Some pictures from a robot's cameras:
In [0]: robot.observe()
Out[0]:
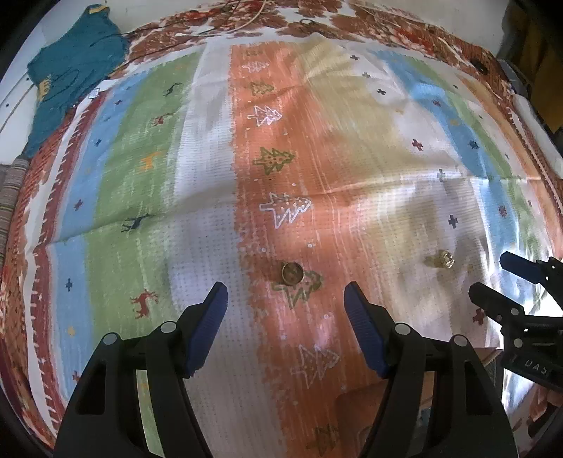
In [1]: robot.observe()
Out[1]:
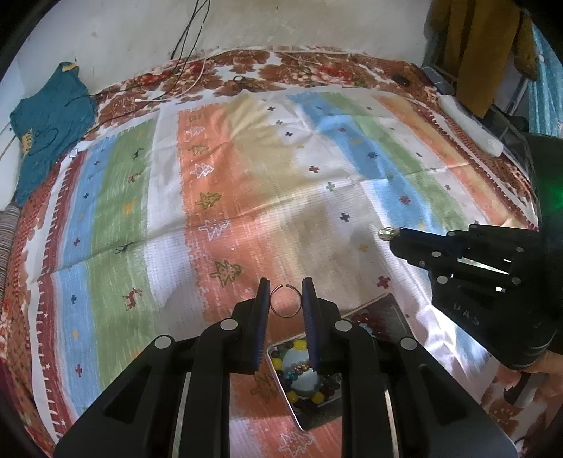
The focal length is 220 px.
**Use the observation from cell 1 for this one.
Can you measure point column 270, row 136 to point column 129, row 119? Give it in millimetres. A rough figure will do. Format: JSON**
{"value_mm": 454}

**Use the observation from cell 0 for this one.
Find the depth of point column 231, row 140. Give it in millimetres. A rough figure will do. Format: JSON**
{"value_mm": 220}

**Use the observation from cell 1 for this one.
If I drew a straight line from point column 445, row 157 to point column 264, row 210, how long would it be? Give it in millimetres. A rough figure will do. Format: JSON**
{"value_mm": 574}

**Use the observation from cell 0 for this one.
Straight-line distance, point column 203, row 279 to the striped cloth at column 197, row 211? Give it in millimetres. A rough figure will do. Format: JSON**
{"value_mm": 57}

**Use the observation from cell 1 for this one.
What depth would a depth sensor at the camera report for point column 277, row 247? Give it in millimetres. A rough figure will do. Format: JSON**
{"value_mm": 293}

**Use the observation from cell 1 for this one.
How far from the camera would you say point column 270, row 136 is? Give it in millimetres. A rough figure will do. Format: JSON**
{"value_mm": 417}

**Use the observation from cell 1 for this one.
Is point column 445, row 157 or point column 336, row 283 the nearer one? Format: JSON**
{"value": "point column 336, row 283"}

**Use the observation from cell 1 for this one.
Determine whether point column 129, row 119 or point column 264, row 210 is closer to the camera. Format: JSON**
{"value": "point column 264, row 210"}

